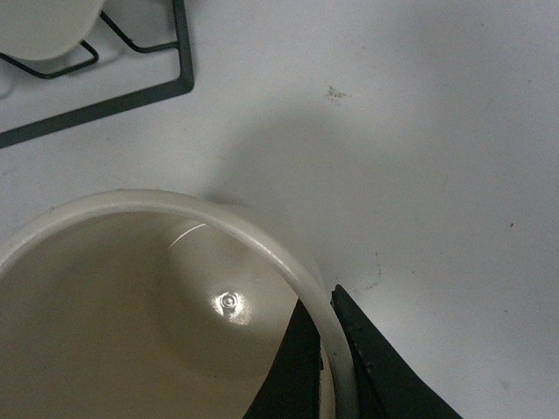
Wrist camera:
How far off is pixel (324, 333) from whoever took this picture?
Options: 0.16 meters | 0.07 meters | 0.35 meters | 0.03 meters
0.07 meters
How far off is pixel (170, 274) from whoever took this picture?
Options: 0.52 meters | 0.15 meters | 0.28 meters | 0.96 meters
0.15 meters
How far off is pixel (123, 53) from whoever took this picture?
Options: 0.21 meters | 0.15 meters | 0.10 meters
0.21 meters
